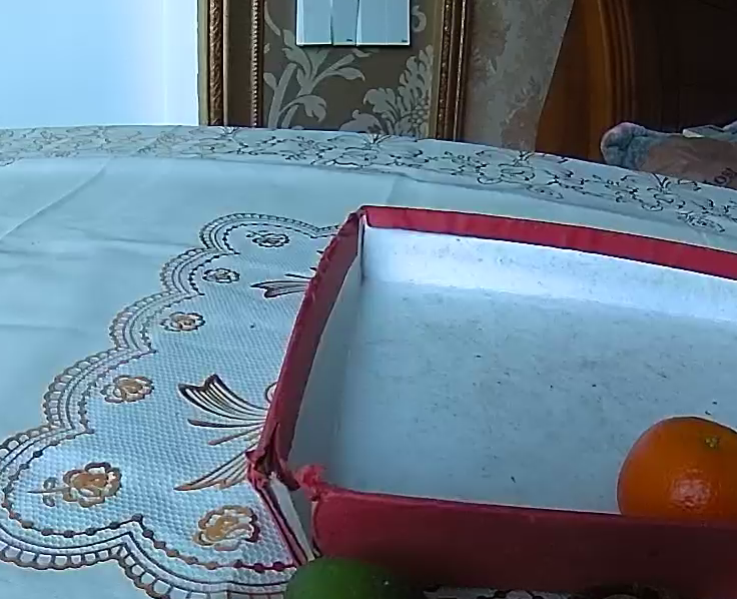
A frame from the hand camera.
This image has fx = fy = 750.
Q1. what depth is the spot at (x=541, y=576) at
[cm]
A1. About 16.9 centimeters

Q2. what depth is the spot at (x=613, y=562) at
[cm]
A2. About 16.6 centimeters

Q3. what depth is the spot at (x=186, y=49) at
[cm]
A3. About 84.3 centimeters

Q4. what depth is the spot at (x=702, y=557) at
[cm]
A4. About 16.5 centimeters

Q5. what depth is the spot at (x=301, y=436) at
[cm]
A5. About 20.2 centimeters

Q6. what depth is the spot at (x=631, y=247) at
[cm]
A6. About 33.4 centimeters

